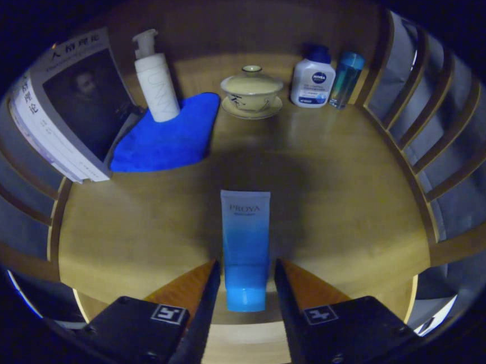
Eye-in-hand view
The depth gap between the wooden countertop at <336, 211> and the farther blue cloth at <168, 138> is 0.050 m.
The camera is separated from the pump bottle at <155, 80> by 0.182 m.
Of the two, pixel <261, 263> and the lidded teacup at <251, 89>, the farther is the lidded teacup at <251, 89>.
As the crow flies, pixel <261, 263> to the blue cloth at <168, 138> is 0.197 m.
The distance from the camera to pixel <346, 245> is 0.145 m.
